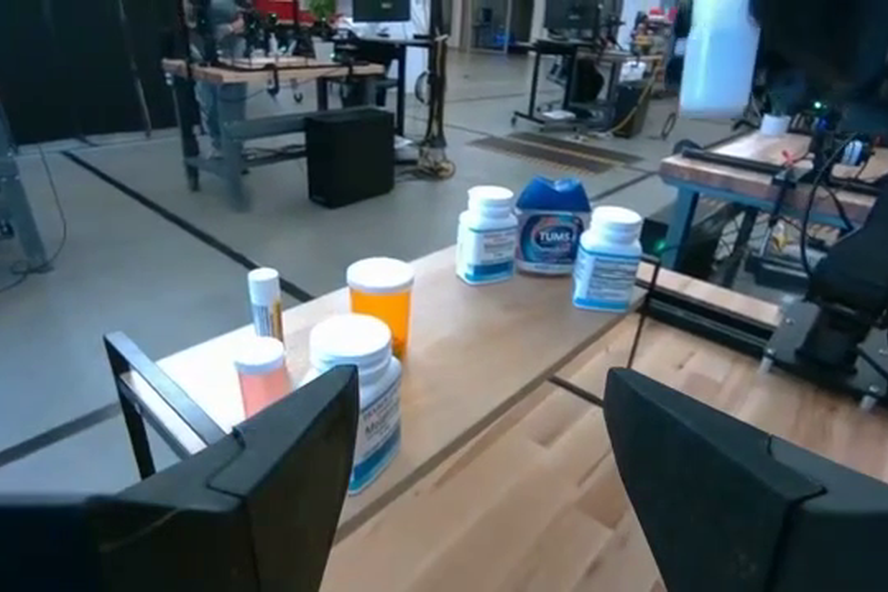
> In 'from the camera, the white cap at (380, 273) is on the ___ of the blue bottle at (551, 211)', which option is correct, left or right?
left
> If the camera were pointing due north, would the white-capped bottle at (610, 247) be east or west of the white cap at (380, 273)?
east
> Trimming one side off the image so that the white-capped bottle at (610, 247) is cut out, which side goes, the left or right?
right
